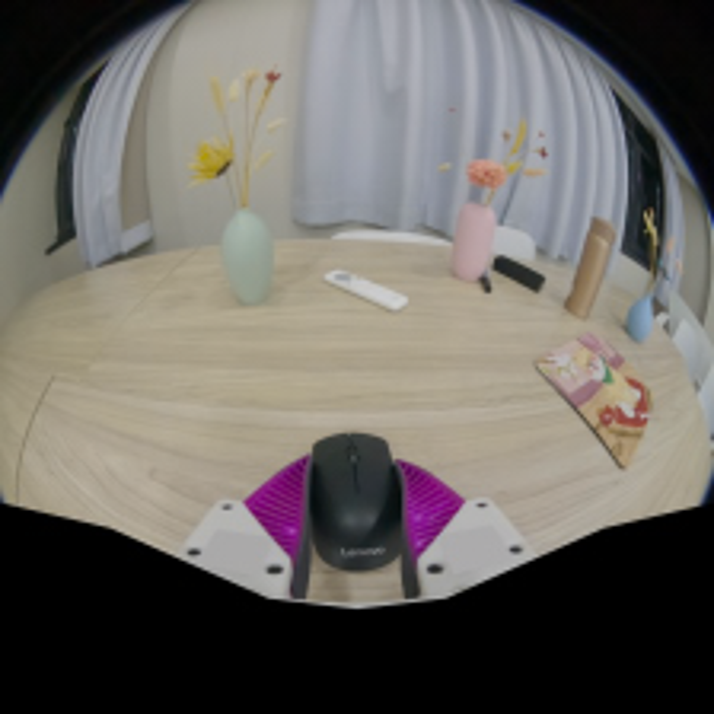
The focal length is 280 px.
Input: Given point [584, 384] and point [173, 205], return the one closer to the camera.
Output: point [584, 384]
Input: How far does point [138, 435] lie from the point of view of this shot in cm?
Output: 19.7
Input: How far off is point [457, 396] from whoever took this picture in cm?
Output: 26.6
Input: How far away from the viewer does point [199, 549] sit in cm?
Output: 6.3
Input: Find how much deeper point [514, 208] is than point [313, 565] in this image. Answer in cm.
Output: 76.5
Input: Point [584, 384] from point [457, 396], distance in cm?
Output: 20.7
